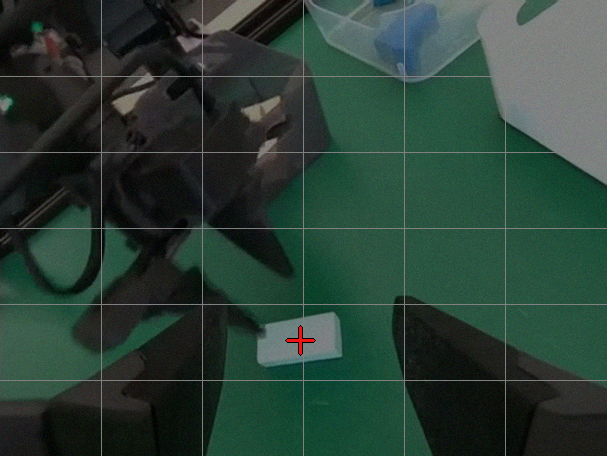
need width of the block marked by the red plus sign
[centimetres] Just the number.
3.2
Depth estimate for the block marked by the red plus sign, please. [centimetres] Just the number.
31.1
